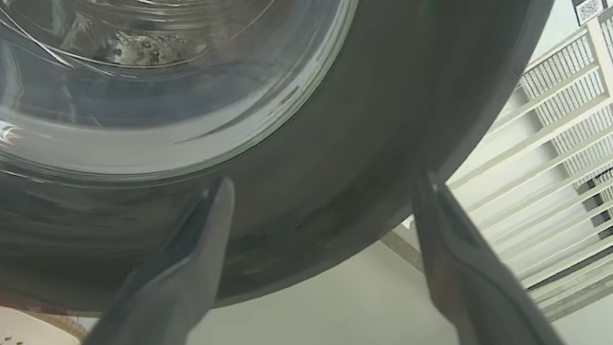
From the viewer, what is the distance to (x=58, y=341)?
47.0 centimetres

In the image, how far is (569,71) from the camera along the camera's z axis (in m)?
1.587

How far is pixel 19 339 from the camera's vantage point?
45.9cm

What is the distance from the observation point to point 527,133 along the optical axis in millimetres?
1782
